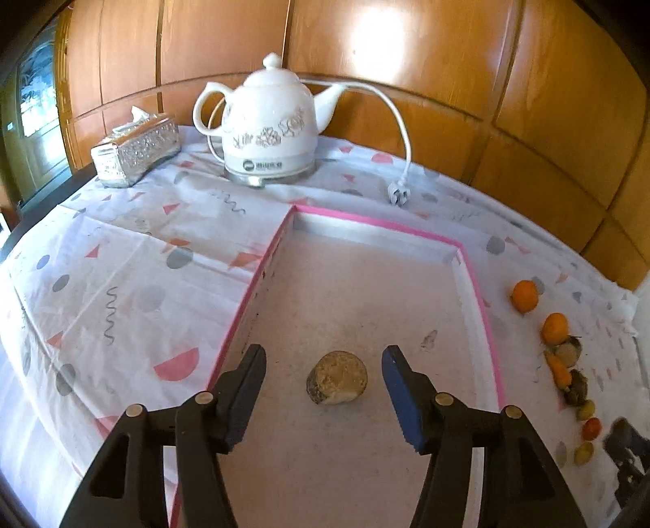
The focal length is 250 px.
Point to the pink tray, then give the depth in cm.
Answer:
(476,302), 18.8 cm

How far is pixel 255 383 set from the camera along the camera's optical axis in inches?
3.57

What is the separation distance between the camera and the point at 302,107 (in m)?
0.270

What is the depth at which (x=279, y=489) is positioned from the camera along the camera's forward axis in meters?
0.105

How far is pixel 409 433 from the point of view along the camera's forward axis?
2.65 inches

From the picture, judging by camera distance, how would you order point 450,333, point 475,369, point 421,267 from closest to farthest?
point 475,369
point 450,333
point 421,267

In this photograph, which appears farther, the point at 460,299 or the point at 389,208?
the point at 389,208

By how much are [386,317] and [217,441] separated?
6.39 inches

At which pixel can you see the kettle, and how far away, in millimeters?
(268, 126), 267 millimeters

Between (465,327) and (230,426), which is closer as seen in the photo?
(230,426)

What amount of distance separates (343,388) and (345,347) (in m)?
0.046

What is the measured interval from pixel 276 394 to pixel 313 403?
24 millimetres

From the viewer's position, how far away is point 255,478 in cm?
10.7

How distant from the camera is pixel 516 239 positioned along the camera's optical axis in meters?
0.336

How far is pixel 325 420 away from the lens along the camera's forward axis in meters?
0.138

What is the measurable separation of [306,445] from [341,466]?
25 mm

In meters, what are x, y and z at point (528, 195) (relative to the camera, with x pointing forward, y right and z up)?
(0.345, 0.406, 0.174)

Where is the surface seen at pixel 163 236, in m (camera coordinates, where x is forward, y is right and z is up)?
(0.235, -0.178, 0.052)

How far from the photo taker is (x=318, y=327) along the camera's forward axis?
183mm
